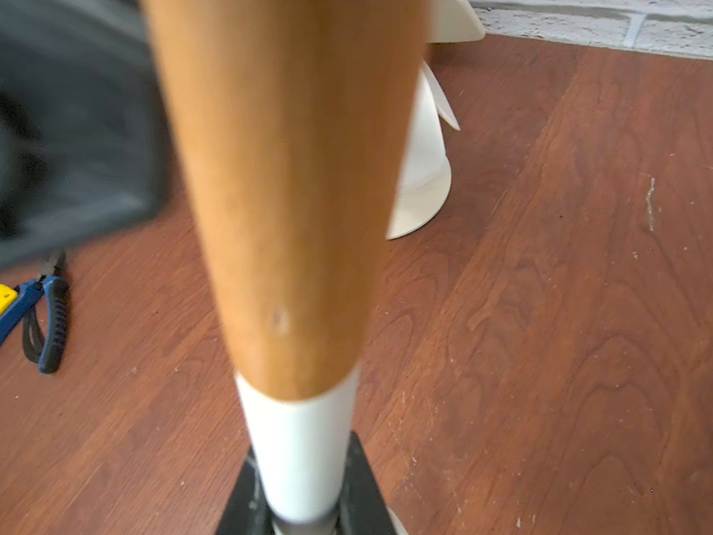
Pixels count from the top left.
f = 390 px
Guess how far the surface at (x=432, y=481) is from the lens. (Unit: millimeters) 269 millimeters
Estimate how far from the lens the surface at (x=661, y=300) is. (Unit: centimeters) 30.3 centimeters
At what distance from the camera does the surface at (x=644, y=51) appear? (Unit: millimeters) 433 millimeters
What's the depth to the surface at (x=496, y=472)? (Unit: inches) 10.5 inches
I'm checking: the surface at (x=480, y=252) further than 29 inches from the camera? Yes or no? no
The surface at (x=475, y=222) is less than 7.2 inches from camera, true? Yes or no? no
